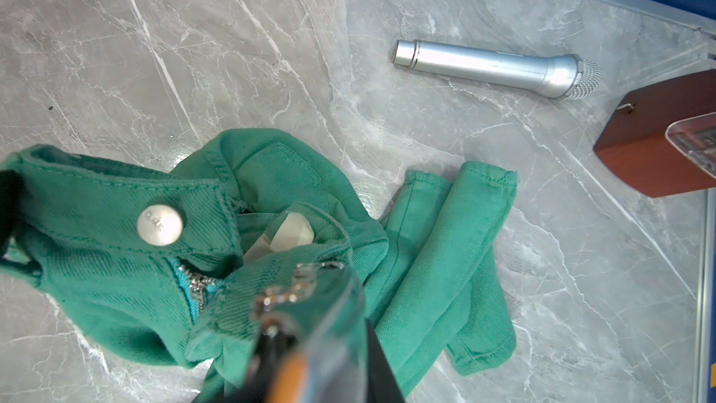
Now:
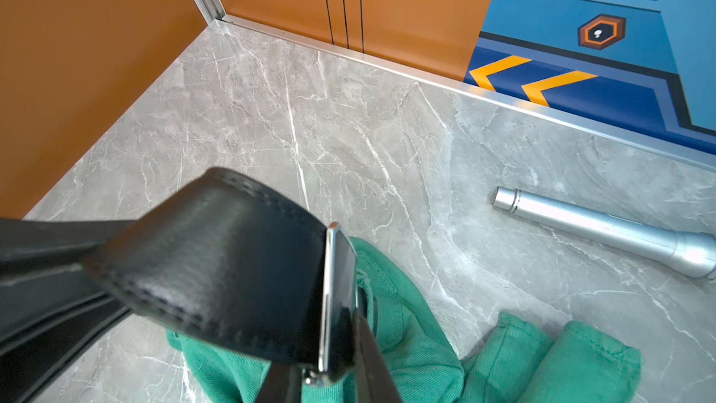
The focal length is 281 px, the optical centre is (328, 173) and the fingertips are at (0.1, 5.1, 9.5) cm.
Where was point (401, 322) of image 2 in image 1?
[328, 210]
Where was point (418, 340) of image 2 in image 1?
[345, 225]
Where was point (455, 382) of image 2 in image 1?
[381, 254]
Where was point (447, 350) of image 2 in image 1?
[373, 226]
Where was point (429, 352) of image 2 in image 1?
[357, 233]
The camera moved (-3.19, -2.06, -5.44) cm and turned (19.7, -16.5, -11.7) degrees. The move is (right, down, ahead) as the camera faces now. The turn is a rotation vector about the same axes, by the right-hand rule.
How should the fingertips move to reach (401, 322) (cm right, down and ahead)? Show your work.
In image 1: (328, 210)
Lens distortion: small
Without the rotation = (328, 210) rotated by (-19.7, 16.5, 11.7) degrees = (396, 330)
Shift in y = 330 - 322 = 8 px, too small to triangulate
Depth by eye: about 31.2 cm
Right of the camera: about 8.1 cm
Down from the camera: about 15.5 cm
Offset = (right, down, depth) - fingertips = (8.1, 15.5, 31.2) - (0.1, 5.1, 9.5) = (8.0, 10.4, 21.7) cm
Between the fingers? no
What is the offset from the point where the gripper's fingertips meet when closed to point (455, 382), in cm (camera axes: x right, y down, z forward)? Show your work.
In image 1: (381, 254)
Lens distortion: small, but non-square pixels can throw off triangulation
Depth by eye: about 26.3 cm
Right of the camera: about 12.0 cm
Down from the camera: about 18.4 cm
Offset = (right, down, depth) - fingertips = (12.0, 18.4, 26.3) - (0.1, 5.1, 9.5) = (11.9, 13.3, 16.8) cm
Between the fingers? no
